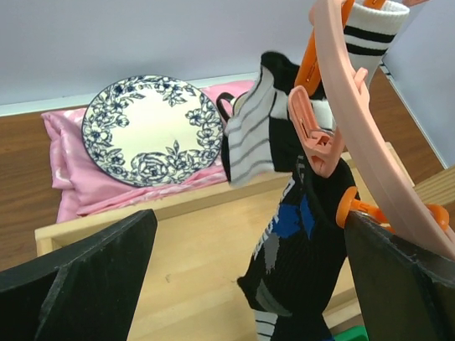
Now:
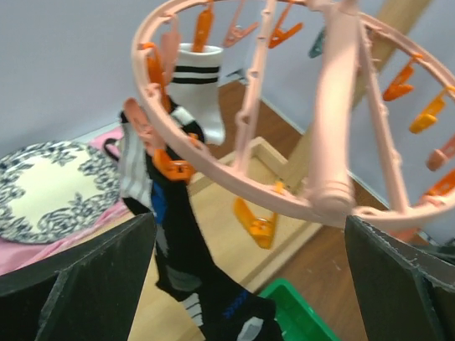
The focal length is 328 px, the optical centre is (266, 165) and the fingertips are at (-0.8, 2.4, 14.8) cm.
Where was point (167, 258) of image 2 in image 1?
[266, 274]
